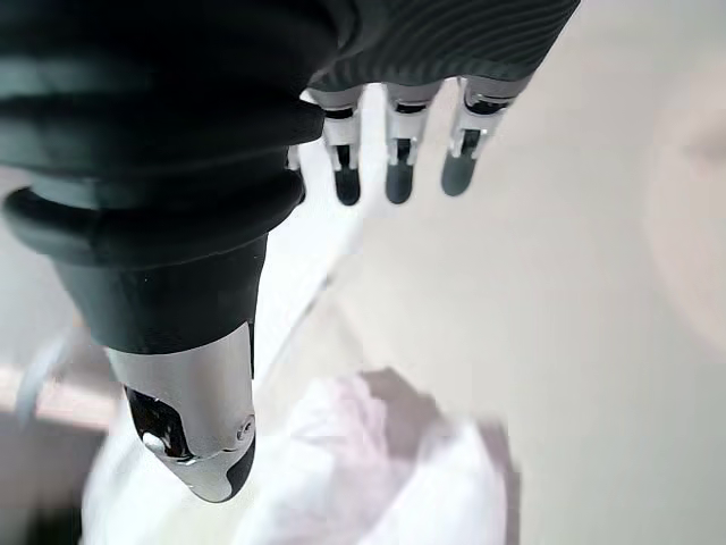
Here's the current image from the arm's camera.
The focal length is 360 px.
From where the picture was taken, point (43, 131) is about 4.2 cm away.
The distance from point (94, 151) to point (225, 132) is 1.6 cm.
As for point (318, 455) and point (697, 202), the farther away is point (318, 455).
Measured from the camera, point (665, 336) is 20.7 cm away.
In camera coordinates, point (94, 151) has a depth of 4.3 cm.
